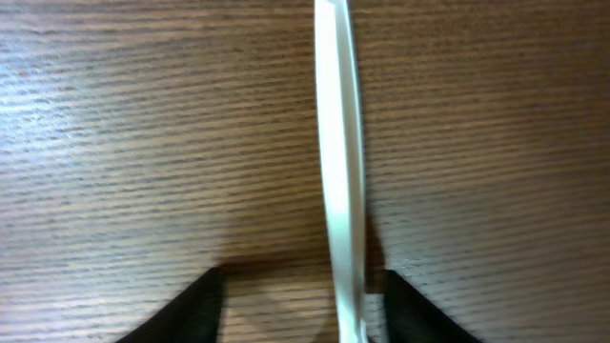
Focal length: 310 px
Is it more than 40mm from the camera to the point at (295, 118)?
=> Yes.
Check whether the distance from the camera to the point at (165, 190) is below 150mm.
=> Yes.
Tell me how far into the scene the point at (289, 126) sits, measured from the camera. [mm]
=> Roughly 86mm.
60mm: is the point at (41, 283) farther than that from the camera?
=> Yes.
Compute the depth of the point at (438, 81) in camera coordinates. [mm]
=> Roughly 85mm.
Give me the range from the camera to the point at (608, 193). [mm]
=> Roughly 95mm.
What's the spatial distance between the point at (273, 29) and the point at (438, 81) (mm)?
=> Roughly 47mm.
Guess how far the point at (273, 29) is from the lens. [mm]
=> Roughly 80mm.
